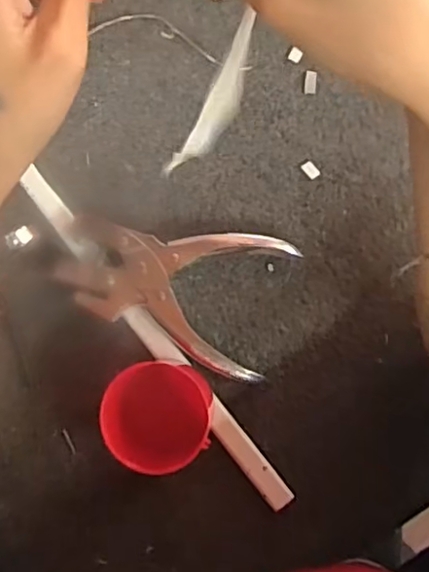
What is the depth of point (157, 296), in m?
0.41
